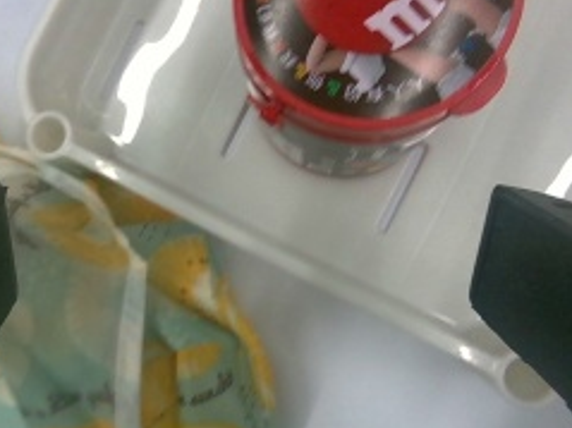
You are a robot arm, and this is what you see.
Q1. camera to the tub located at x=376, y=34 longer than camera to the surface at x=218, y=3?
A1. no

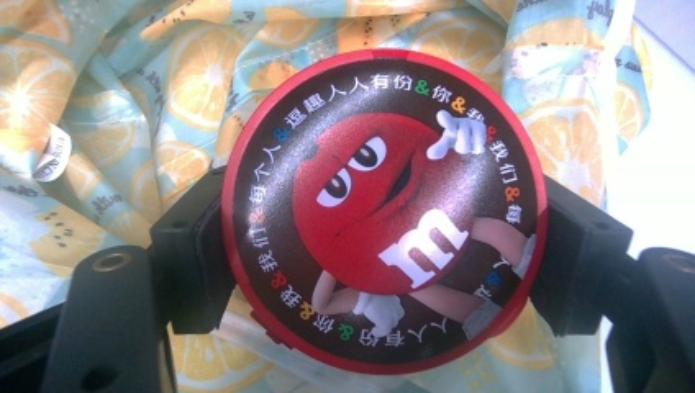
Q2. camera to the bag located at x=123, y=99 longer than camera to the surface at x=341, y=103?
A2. yes

